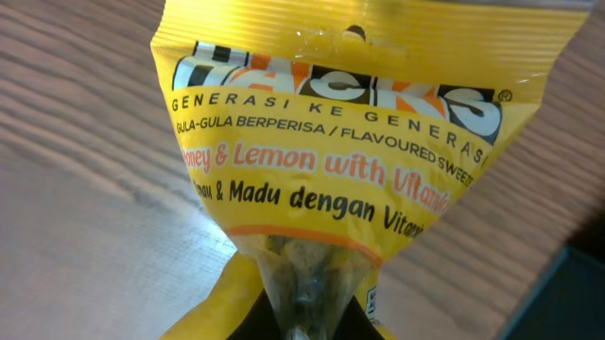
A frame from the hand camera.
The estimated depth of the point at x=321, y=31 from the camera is 0.15 m.
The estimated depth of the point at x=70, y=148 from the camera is 0.18 m.
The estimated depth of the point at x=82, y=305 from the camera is 0.21 m.
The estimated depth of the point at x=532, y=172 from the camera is 0.17 m.
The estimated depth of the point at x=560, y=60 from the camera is 0.16 m.
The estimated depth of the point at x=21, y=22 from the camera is 0.16 m.
